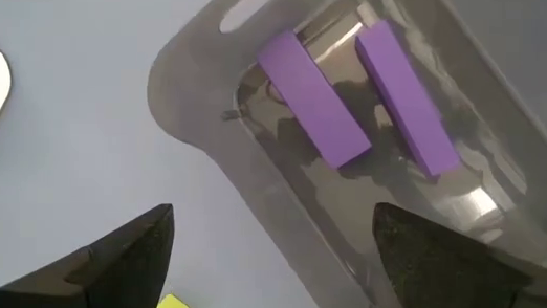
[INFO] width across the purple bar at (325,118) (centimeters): 2
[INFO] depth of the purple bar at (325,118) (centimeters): 18
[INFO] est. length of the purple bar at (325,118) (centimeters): 8
